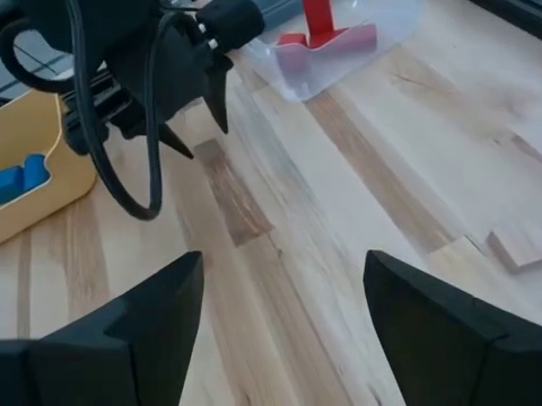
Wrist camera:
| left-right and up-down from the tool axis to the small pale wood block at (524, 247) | 17.9 centimeters right, then 6.1 centimeters down. |
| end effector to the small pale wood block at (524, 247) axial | 13.2 centimeters. |
